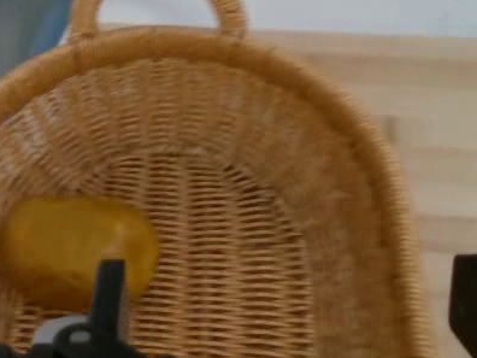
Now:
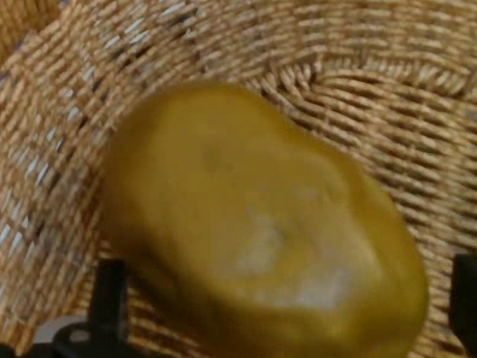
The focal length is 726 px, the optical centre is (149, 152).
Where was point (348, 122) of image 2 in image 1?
[130, 181]
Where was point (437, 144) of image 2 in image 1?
[173, 179]
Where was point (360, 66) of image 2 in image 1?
[129, 154]
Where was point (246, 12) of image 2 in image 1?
[67, 144]
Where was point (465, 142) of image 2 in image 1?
[186, 174]
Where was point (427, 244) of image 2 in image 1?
[178, 226]
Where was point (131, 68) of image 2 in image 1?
[15, 186]
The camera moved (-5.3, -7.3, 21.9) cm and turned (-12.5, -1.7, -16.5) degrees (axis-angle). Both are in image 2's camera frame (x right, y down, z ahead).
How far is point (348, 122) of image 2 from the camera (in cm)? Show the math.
In image 1: (130, 181)
Lens distortion: small
With the camera's turn undone = (130, 181) rotated by (12.5, 1.7, 16.5) degrees = (167, 20)
Disparity in x = 167 - 348 = -181 px
Pixels from centre = 167 - 149 = 18 px
Depth = (focal length * move right - pixels from centre * move ahead) / disparity = (726 * (-5.3) - 18 * 21.9) / (-181) = (-3847.8 - 394.2) / (-181) = -4242 / (-181) = 23.4 cm
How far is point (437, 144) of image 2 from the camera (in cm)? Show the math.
In image 1: (173, 179)
Lens distortion: small
With the camera's turn undone = (173, 179) rotated by (12.5, 1.7, 16.5) degrees = (209, 30)
Disparity in x = 209 - 437 = -228 px
Pixels from centre = 209 - 149 = 60 px
Depth = (focal length * move right - pixels from centre * move ahead) / disparity = (726 * (-5.3) - 60 * 21.9) / (-228) = (-3847.8 - 1314) / (-228) = -5161.8 / (-228) = 22.6 cm
